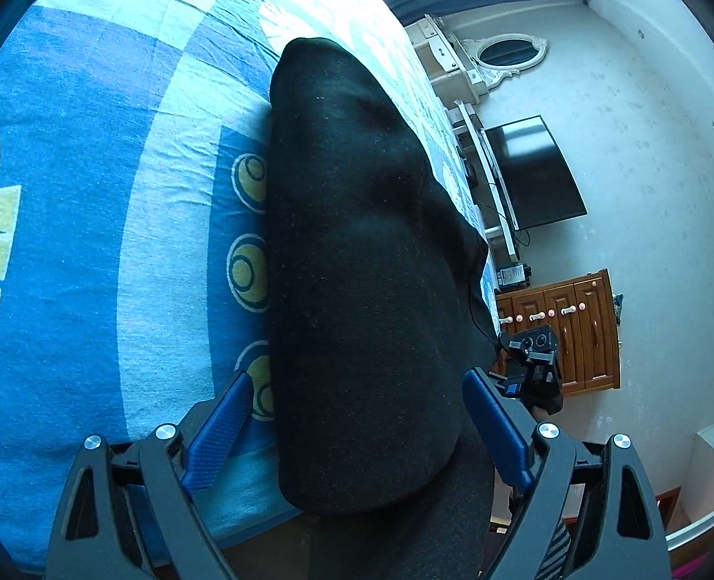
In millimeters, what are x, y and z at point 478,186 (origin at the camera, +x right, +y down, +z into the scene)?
(851, -733, 1831)

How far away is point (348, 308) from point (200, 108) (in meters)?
0.144

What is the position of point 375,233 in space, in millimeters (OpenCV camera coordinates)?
(9, -26, 131)

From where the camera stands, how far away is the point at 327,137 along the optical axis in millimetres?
126

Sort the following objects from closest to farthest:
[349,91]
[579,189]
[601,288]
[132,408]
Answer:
[132,408]
[349,91]
[601,288]
[579,189]

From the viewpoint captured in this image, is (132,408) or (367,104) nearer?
(132,408)

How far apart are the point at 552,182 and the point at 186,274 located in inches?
80.51

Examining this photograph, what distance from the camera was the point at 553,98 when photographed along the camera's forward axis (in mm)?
1647

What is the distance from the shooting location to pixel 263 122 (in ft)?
0.557

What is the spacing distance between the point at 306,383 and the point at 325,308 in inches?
1.20

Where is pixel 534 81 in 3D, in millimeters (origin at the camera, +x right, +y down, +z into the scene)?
(1591, -1887, 1738)

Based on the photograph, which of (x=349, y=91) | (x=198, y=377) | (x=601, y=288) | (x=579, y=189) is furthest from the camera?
(x=579, y=189)

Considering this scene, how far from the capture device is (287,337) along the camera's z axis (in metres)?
0.114

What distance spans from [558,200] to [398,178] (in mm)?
1881

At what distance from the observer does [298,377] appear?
109 millimetres

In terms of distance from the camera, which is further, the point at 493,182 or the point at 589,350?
the point at 493,182

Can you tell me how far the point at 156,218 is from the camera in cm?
10.4

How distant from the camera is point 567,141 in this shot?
1610 mm

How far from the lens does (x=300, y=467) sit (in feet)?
0.325

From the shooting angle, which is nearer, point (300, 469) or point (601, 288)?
point (300, 469)

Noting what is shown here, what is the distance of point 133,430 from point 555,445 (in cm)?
14.4

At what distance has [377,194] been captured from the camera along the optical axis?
0.454 feet

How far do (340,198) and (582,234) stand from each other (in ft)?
7.133
